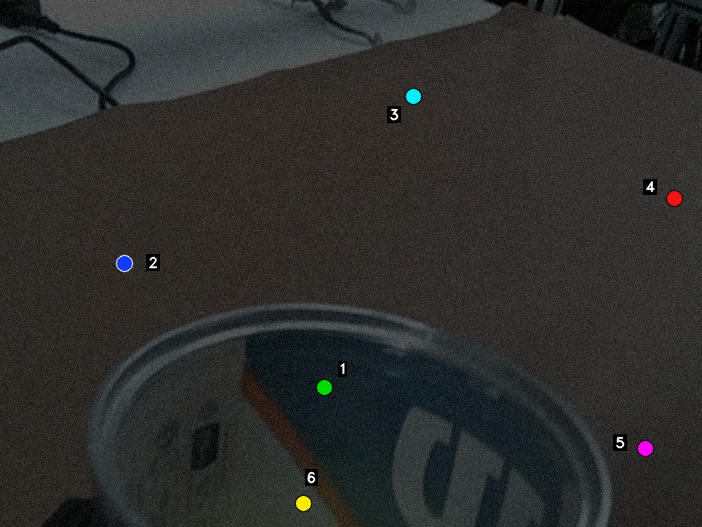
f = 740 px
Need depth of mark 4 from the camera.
66.6 centimetres
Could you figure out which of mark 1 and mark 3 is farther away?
mark 3
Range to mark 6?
16.0 centimetres
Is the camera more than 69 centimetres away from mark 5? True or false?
false
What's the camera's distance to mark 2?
47.1 centimetres
